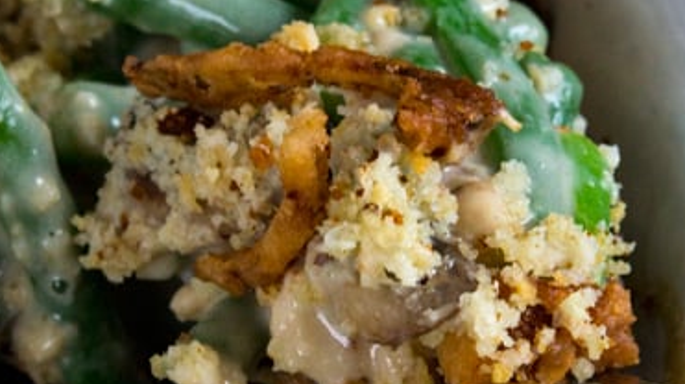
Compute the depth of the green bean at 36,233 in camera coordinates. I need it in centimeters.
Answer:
Roughly 35.6 cm.
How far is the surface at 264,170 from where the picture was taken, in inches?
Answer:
Looks like 13.3 in.
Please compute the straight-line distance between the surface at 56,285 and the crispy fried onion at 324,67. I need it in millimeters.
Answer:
Roughly 44 mm.
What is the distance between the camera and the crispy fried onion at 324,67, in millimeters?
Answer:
I'd say 338 mm.
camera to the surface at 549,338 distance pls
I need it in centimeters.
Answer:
About 32.8 cm.
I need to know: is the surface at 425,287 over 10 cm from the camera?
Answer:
yes
